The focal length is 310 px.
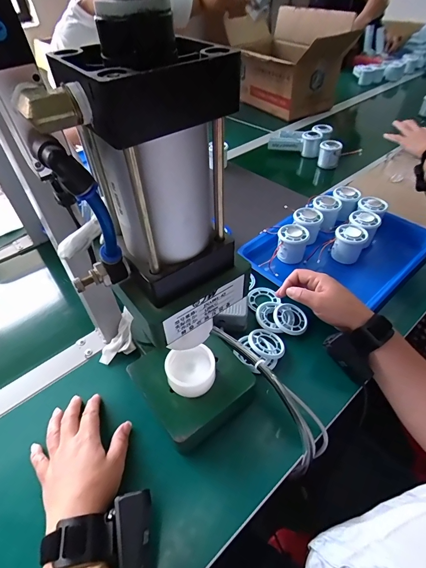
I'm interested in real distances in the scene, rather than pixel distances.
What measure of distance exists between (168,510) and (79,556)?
0.108 metres

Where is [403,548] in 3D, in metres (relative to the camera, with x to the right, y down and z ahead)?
(0.154, 0.214, 0.253)

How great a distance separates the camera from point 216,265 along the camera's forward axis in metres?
0.245

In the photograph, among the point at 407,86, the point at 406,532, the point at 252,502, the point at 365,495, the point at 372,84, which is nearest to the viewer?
the point at 406,532

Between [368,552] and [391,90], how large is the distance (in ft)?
7.519

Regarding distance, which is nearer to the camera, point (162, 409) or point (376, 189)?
point (162, 409)

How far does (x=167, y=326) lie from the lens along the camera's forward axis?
0.228 meters

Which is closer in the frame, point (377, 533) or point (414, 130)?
point (377, 533)

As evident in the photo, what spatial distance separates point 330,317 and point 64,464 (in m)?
0.373

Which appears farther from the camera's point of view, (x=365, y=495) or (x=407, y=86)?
(x=407, y=86)

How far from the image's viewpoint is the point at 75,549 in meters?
0.271

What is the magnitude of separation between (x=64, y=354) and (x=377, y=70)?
6.715 feet

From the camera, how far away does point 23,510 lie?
34.3cm

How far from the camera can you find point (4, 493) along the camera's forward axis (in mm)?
353

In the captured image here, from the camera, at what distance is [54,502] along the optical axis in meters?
0.310

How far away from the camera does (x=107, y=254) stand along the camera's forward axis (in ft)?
0.680

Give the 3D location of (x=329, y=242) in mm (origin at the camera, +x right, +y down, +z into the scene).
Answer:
(231, -82, 622)

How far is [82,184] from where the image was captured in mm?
163

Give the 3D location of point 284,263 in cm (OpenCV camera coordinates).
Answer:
(14.3, -4.1, 62.6)

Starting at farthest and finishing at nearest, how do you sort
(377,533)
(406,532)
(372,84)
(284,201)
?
1. (372,84)
2. (284,201)
3. (377,533)
4. (406,532)

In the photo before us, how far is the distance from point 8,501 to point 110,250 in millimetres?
339

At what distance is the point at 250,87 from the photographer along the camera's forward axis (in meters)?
1.194

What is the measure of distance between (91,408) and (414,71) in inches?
105.35
